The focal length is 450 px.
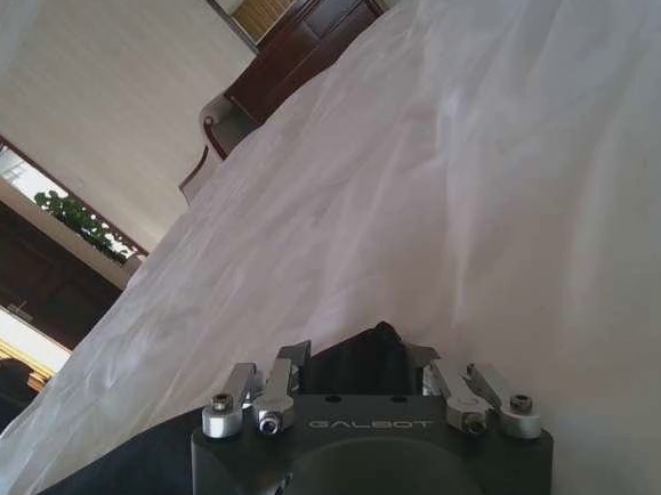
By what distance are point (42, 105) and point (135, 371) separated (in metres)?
4.353

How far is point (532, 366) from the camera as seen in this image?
5.71 inches

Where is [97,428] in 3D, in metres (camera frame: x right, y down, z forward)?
(-0.235, 0.183, 0.448)

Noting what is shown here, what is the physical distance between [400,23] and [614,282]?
889 millimetres

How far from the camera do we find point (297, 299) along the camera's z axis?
33.5 centimetres

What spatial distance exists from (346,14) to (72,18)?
2223 mm

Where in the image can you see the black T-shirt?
(360, 356)

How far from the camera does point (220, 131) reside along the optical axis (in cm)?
313.1

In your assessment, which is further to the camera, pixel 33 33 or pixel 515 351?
pixel 33 33

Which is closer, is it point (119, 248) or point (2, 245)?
point (2, 245)

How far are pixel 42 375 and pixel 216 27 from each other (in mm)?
3803

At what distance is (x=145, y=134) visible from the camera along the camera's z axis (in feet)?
12.916

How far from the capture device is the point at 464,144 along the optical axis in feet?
0.936

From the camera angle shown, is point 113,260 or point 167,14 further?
point 113,260

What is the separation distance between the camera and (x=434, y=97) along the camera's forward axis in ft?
1.370

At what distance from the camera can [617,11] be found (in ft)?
0.737

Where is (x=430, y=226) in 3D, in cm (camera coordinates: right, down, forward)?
(6.0, -1.2, 26.6)

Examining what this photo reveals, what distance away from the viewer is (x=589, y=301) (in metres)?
0.143
